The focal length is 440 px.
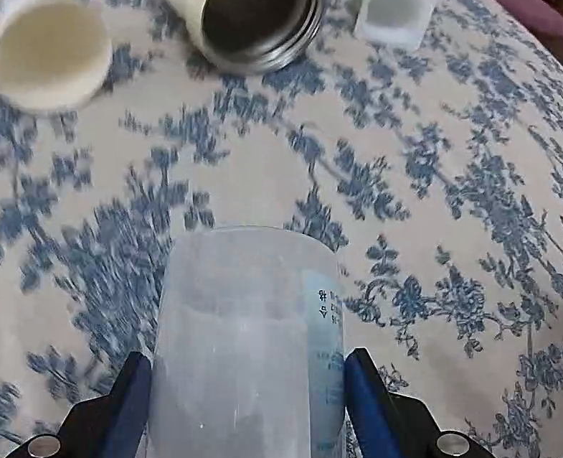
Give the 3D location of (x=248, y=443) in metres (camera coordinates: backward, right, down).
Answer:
(-0.090, -0.007, 0.048)

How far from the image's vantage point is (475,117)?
32.4 cm

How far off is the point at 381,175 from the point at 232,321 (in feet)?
0.570

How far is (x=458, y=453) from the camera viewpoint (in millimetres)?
71

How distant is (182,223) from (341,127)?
0.124m

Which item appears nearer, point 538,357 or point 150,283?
point 150,283

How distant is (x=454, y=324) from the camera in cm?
20.7

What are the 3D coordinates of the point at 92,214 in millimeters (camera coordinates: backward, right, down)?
(-195, -89, -8)

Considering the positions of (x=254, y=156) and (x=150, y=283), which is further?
(x=254, y=156)

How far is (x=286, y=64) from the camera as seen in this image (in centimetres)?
29.9

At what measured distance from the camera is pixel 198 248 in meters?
0.119

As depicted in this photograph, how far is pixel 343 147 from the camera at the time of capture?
0.851 feet

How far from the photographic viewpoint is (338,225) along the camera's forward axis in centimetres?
22.4

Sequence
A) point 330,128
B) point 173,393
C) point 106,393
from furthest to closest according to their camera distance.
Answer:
1. point 330,128
2. point 106,393
3. point 173,393

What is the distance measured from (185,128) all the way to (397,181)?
0.415 ft

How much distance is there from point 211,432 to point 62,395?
89 millimetres

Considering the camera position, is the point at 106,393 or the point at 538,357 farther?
the point at 538,357

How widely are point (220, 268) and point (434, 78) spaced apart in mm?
303

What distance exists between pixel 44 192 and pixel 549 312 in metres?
0.289

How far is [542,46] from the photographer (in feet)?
1.640

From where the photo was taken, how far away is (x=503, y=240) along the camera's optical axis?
249mm

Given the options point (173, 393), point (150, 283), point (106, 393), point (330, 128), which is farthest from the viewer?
point (330, 128)

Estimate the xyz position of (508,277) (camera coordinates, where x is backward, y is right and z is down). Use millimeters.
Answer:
(-234, 134, 27)
